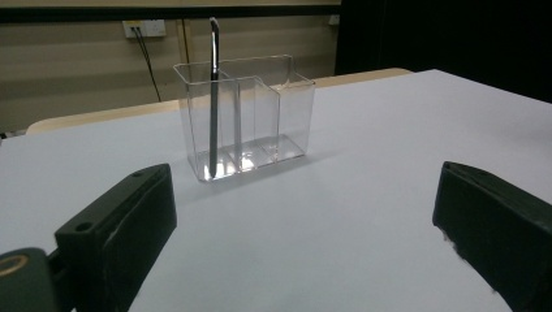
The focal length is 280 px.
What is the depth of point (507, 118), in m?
0.443
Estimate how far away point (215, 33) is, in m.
0.278
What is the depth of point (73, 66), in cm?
120.2
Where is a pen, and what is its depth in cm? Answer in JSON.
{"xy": [214, 21], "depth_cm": 27.4}
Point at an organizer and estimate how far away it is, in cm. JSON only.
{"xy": [264, 94], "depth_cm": 26.0}
